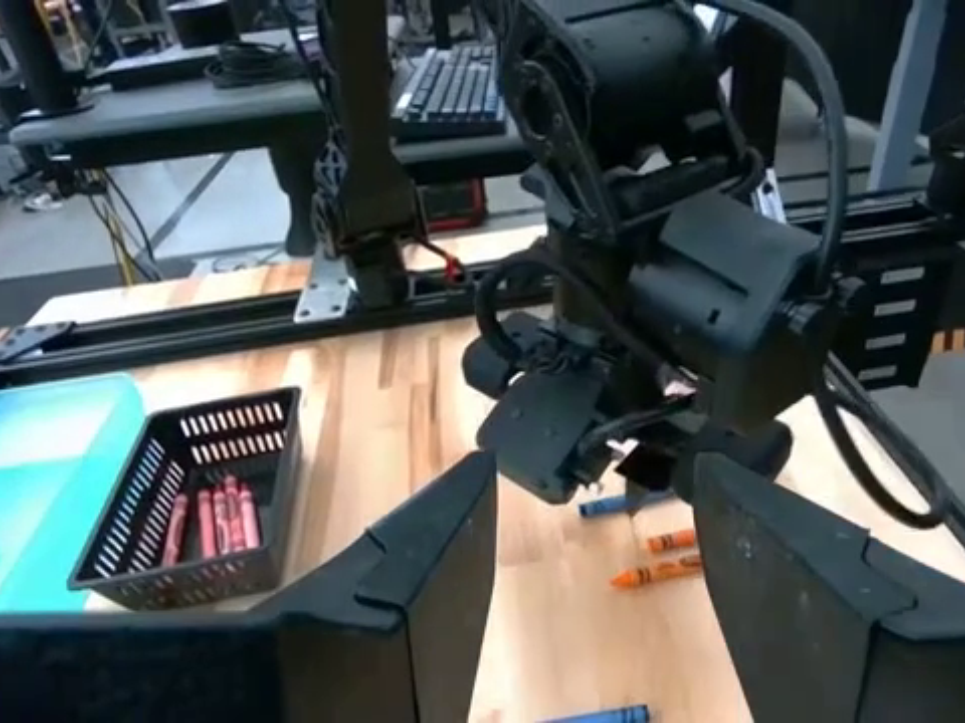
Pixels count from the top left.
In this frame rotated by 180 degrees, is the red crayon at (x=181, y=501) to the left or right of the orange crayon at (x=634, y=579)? right
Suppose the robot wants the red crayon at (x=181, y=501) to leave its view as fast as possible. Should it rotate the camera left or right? right
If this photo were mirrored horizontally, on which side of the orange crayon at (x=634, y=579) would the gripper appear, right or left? right
